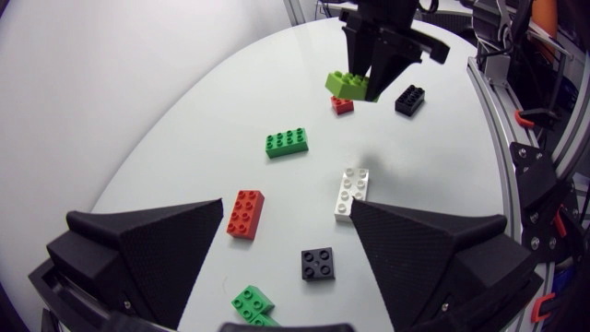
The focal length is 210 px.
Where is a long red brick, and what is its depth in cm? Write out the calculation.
Location: (245, 214)
Edge pixels: (232, 210), (259, 217)
Span in the image = √((259 - 232)² + (217 - 210)²) = 28 px
Real span ≈ 3.5 cm
Distance from the camera = focal length × real span / span in the image = 210 × 3.5 / 28 = 26.2 cm
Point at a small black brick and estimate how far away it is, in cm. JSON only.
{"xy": [317, 264], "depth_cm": 18.2}
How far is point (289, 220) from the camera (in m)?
0.24
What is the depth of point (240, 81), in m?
0.58
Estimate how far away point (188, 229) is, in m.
0.07
